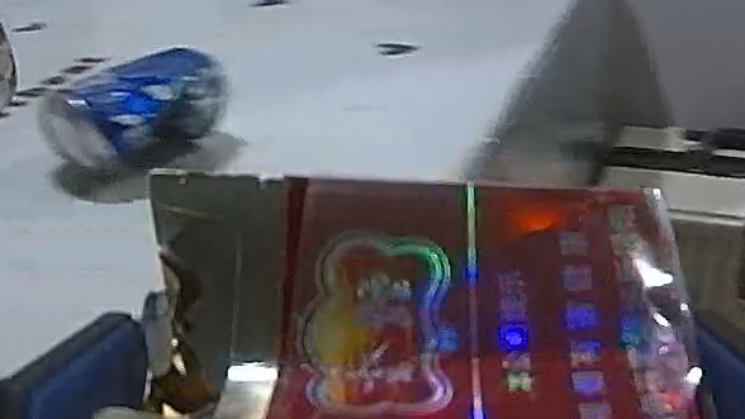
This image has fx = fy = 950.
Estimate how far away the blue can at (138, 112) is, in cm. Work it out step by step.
True size ≈ 11.0 cm
Opposite edges: (51, 146), (225, 79)
Apparent size = √((225 − 51)² + (146 − 79)²) = 186 px
Depth = focal length × true size ÷ apparent size = 950 × 11.0 ÷ 186 = 56.2 cm
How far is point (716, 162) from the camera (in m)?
0.994
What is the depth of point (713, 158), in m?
1.002
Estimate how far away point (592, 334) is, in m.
0.121
